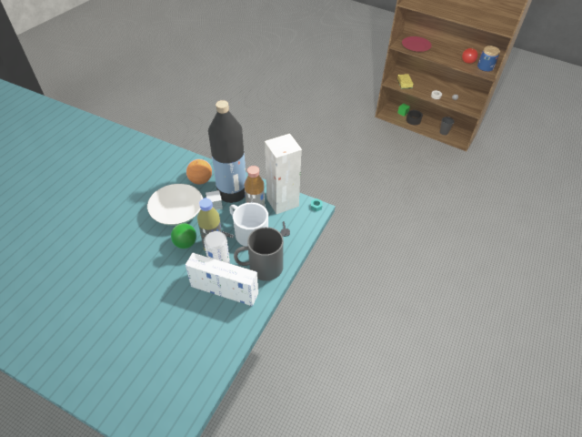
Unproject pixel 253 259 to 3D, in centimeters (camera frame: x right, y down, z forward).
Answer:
(-9.1, 9.8, 111.1)

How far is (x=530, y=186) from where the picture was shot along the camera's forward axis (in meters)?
2.60

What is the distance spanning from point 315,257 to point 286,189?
1043 mm

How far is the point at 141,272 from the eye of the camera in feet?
3.85

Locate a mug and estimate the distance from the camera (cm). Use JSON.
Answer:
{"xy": [248, 219], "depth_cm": 128.0}

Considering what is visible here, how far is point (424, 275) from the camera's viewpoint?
2.19 meters

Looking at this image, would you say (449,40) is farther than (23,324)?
Yes

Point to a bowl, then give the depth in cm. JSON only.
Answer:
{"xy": [175, 204], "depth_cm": 132.2}

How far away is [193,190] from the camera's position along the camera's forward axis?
1.31 metres

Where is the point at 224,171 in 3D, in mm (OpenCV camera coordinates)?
(-181, -127, 1241)

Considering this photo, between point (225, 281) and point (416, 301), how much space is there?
1.28 m

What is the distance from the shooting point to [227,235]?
124.4 centimetres

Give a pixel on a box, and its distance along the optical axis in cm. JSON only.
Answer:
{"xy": [283, 173], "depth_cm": 119.8}

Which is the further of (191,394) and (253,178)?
(253,178)

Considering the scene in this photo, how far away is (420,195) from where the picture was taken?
8.317 feet

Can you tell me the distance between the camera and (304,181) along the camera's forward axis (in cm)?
258.8

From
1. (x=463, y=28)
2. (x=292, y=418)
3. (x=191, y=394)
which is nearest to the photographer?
(x=191, y=394)

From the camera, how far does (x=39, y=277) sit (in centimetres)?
116.0

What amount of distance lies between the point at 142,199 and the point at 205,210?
1.082 feet

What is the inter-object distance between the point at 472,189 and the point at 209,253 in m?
1.93
